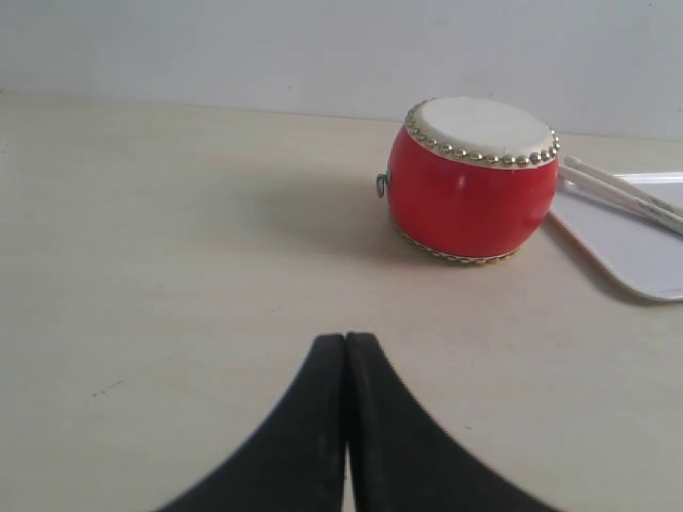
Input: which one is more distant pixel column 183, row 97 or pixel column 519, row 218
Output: Pixel column 183, row 97.
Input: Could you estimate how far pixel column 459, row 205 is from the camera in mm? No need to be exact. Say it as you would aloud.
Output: Three hundred ninety-three millimetres.
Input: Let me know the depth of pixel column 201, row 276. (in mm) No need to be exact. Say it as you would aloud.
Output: Three hundred ninety-eight millimetres.
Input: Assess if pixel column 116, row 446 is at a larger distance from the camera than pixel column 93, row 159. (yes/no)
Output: No.
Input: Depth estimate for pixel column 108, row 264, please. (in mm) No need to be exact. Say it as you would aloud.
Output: Four hundred millimetres.
